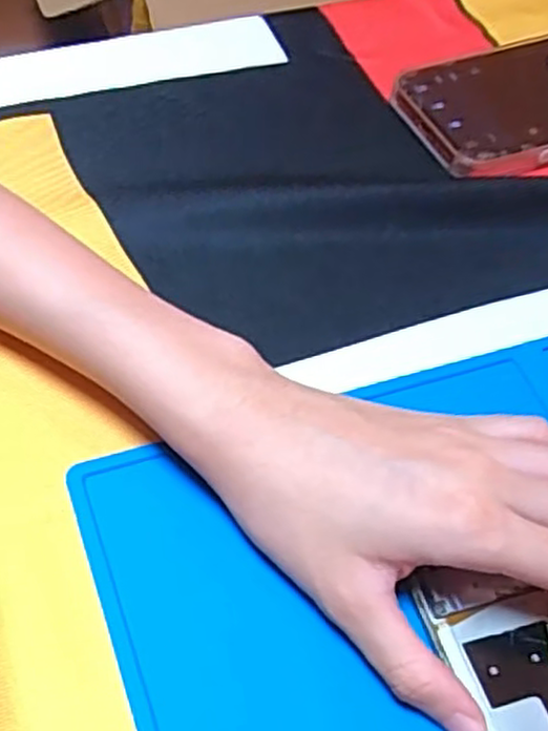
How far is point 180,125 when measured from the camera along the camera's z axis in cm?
39.4

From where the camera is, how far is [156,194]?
1.166 feet

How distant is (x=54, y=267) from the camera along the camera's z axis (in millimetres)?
265

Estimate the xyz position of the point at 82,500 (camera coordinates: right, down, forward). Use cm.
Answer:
(-6.9, 4.9, 25.9)

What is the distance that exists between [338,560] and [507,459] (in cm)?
6.4

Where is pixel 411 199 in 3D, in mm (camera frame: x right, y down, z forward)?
(62, -75, 367)

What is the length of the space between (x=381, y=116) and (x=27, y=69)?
195mm

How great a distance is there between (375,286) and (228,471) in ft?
0.433

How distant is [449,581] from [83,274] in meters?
0.166

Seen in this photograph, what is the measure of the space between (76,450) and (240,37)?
0.277 metres

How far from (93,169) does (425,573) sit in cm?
24.0

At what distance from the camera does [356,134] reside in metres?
0.396

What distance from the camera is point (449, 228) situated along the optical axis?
0.361m

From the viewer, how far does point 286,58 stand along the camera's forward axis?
0.441 m

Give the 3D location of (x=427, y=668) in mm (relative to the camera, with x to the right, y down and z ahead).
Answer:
(45, 91, 220)

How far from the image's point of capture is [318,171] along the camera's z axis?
37.3 centimetres

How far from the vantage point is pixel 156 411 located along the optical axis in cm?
24.9

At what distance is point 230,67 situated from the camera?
431 millimetres
